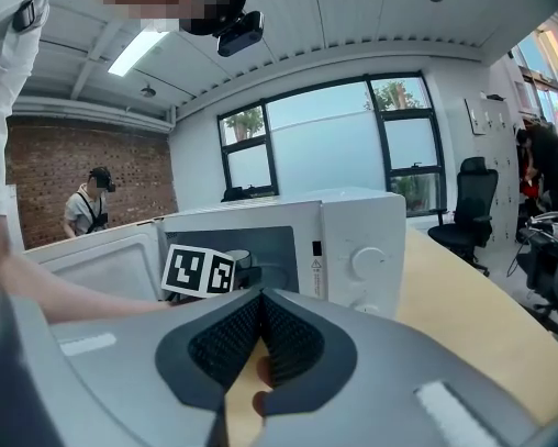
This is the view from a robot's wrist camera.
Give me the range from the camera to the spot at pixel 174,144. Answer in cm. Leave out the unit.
275.9
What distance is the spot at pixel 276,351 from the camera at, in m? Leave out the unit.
0.091
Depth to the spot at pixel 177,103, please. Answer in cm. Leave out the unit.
227.5
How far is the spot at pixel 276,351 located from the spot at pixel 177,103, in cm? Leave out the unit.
364.9
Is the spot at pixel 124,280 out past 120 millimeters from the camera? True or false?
true
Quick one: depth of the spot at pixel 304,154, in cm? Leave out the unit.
236.7
